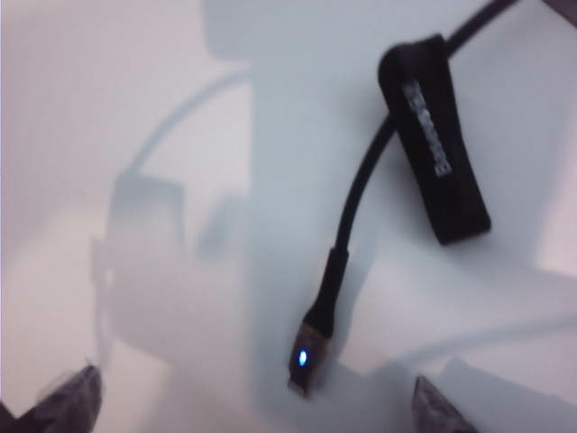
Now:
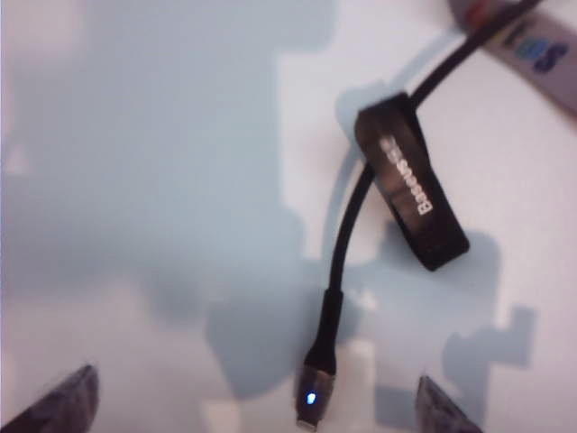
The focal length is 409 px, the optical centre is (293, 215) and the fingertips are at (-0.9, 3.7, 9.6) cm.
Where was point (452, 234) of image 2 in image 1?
[471, 206]
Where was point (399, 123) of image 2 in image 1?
[427, 67]
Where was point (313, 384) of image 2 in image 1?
[306, 342]
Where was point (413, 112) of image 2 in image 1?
[444, 58]
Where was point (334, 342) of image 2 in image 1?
[335, 304]
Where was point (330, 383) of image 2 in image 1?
[324, 346]
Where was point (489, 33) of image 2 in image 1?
out of view
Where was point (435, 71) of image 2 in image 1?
[477, 14]
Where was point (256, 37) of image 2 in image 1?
out of view
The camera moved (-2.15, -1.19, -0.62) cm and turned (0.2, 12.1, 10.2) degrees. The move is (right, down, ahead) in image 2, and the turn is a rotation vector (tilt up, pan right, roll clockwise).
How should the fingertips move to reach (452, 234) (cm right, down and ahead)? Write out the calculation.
Match in image 1: (471, 206)
Lens distortion: small
With the camera's turn undone = (471, 206) rotated by (-0.2, -12.1, -10.2) degrees = (372, 186)
Shift in x = 372 - 452 = -80 px
Pixels from centre = 372 - 293 = 79 px
Depth = (focal length * move right - pixels from centre * move ahead) / shift = (409 * (-2.15) - 79 * (-0.62)) / (-80) = (-879.35 - (-48.98)) / (-80) = -830.37 / (-80) = 10.4 cm
Right of the camera = (x - centre x) * depth / focal length = (452 - 293) * 10.4 / 409 = 4.0 cm
Down from the camera = (y - centre y) * depth / focal length = (234 - 215) * 10.4 / 409 = 0.5 cm
From the fingertips = (right, down, depth) - fingertips = (4.0, 0.5, 10.4) - (-0.9, 3.7, 9.6) = (4.9, -3.2, 0.8) cm
Between the fingers? no
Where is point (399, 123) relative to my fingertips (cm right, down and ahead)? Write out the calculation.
Match in image 1: (427, 67)
Lens distortion: small
With the camera's turn undone = (427, 67) rotated by (-0.2, -12.1, -10.2) degrees = (310, 61)
Shift in x = 310 - 399 = -89 px
Pixels from centre = 310 - 293 = 17 px
Depth = (focal length * move right - pixels from centre * move ahead) / shift = (409 * (-2.15) - 17 * (-0.62)) / (-89) = (-879.35 - (-10.54)) / (-89) = -868.81 / (-89) = 9.8 cm
Right of the camera = (x - centre x) * depth / focal length = (399 - 293) * 9.8 / 409 = 2.5 cm
Down from the camera = (y - centre y) * depth / focal length = (123 - 215) * 9.8 / 409 = -2.2 cm
From the fingertips = (right, down, depth) - fingertips = (2.5, -2.2, 9.8) - (-0.9, 3.7, 9.6) = (3.4, -5.9, 0.2) cm
Between the fingers? no
